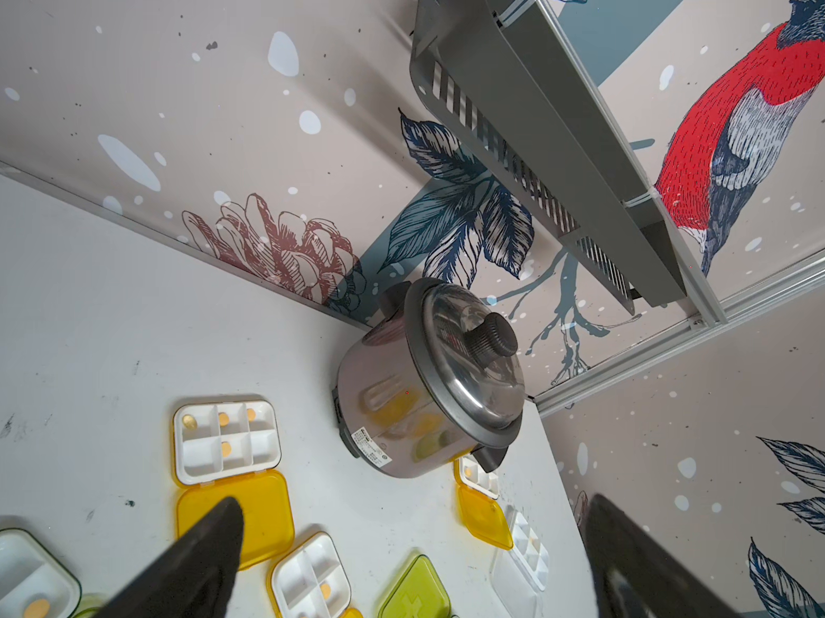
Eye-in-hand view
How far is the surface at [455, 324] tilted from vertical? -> 81 deg
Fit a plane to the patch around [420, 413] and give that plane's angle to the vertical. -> 2 deg
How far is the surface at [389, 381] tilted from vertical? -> 3 deg
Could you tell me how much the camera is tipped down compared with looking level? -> 31 deg
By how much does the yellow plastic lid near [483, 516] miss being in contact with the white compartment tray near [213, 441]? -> 0.291 m
